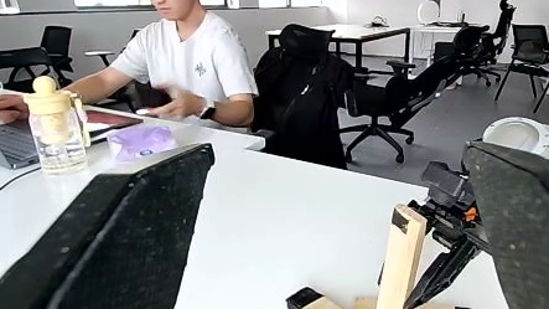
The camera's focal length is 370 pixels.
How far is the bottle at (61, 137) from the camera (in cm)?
68.3
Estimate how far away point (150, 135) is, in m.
0.761
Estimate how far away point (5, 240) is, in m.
0.531
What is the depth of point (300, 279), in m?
0.464
